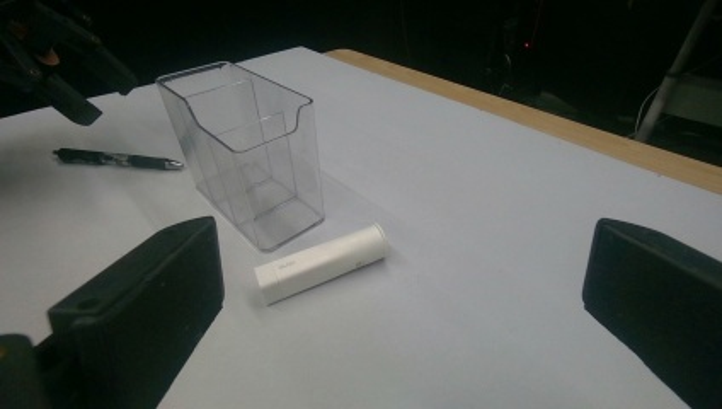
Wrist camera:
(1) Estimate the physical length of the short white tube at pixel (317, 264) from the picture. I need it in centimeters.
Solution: 8.6cm
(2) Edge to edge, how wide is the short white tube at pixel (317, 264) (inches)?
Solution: 0.9in
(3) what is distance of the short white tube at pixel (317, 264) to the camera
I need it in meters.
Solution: 0.240m
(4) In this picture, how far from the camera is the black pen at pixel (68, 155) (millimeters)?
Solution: 376mm
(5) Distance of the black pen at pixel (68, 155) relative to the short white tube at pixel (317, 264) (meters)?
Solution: 0.316m
